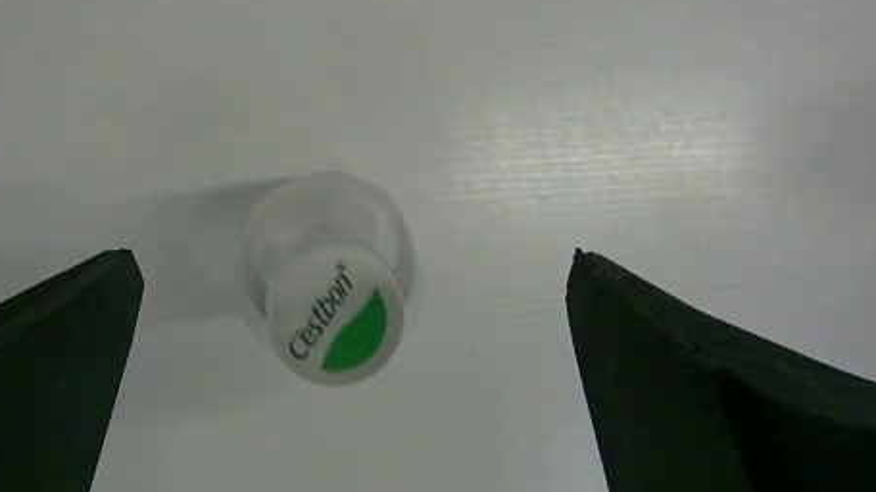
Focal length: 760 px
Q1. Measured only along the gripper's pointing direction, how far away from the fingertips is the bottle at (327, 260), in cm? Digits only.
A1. 1.3

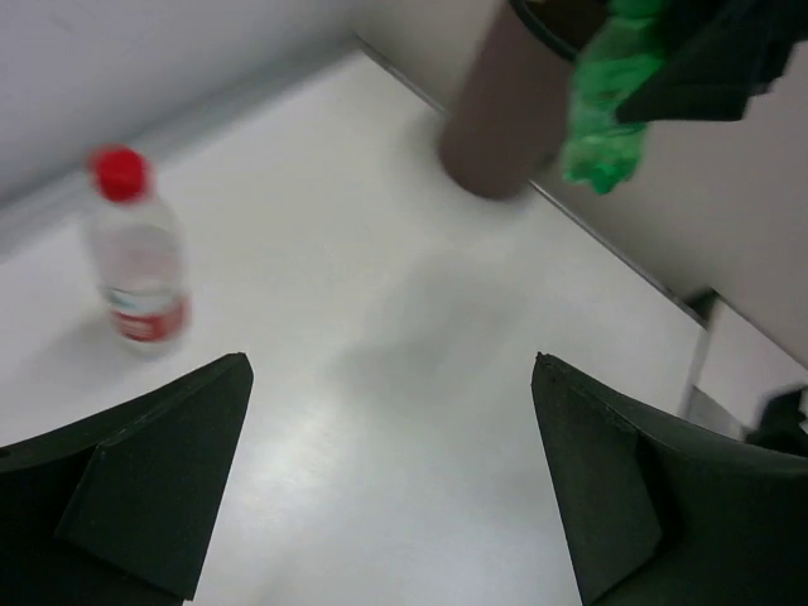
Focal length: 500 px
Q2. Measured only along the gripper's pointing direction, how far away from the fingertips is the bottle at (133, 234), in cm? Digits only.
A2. 16.3

